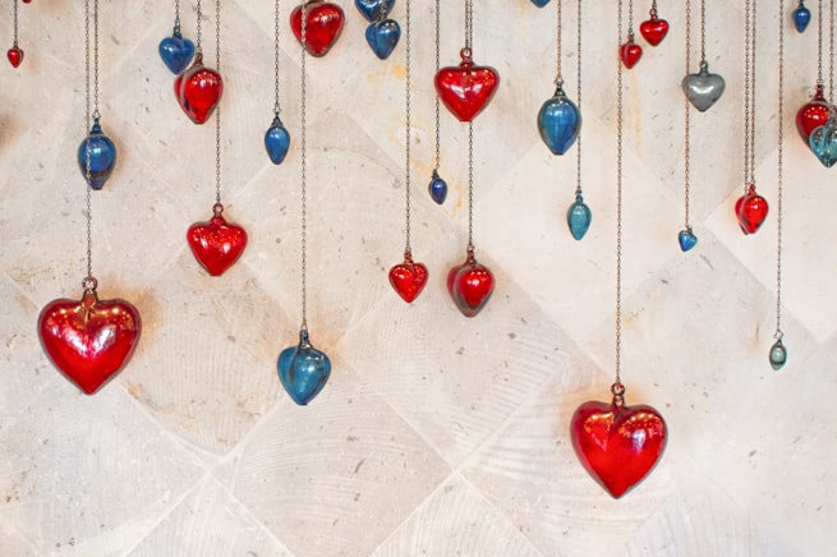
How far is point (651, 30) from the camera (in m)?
1.848
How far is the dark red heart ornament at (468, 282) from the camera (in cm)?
181.1
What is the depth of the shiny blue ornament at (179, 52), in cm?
182.7
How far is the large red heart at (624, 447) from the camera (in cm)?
179.5
